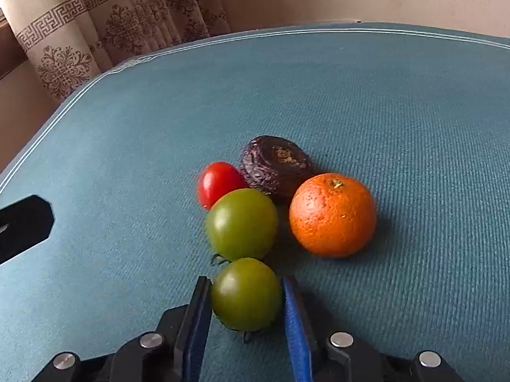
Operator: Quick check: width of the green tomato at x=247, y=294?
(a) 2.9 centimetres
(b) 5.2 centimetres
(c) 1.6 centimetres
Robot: a
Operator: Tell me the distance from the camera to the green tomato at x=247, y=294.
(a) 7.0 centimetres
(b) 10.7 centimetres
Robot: b
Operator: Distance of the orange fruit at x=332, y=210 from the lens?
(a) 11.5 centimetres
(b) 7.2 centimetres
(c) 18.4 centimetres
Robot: a
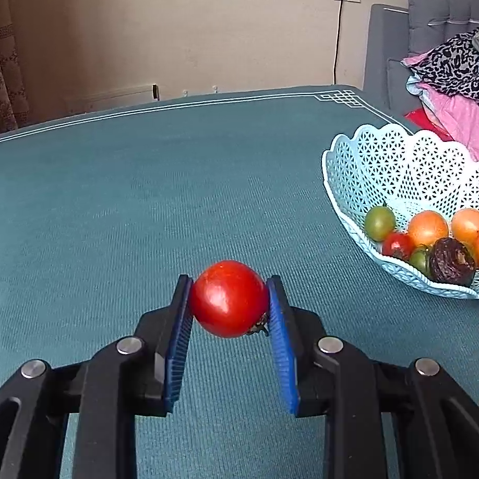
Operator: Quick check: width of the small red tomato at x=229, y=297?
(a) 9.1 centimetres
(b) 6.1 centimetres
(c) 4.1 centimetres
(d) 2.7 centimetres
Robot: d
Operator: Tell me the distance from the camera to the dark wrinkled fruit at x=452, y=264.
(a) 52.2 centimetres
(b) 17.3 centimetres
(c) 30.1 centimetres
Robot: b
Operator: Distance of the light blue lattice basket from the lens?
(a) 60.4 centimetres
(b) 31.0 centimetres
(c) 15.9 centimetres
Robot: b
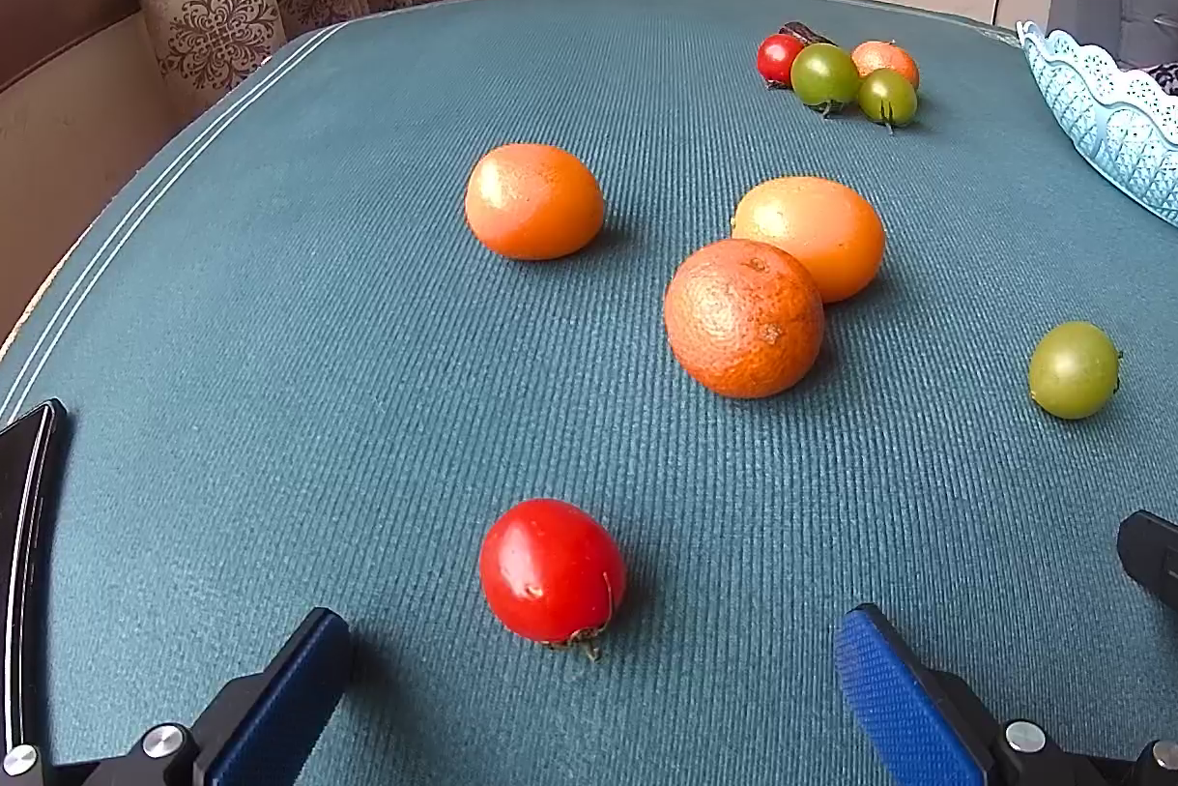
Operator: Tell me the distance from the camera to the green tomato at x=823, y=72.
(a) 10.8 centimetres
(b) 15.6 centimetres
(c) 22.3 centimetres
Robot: c
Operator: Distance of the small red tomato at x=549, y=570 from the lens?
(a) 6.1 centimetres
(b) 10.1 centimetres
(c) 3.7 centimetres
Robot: b
